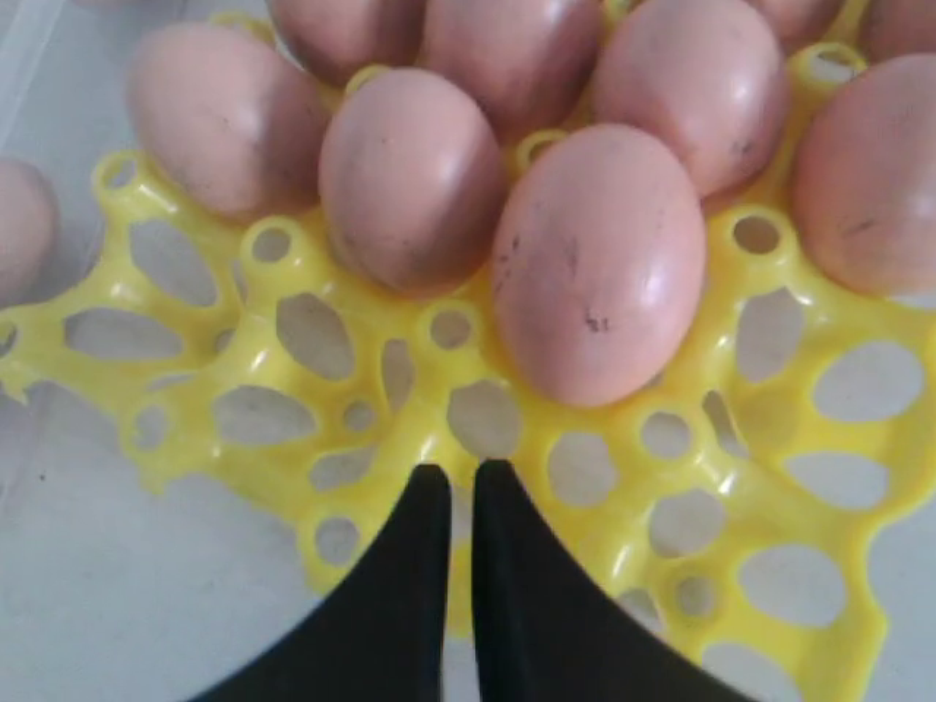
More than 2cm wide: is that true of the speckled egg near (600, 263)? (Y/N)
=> Y
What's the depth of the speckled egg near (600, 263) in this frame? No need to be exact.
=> 0.13m
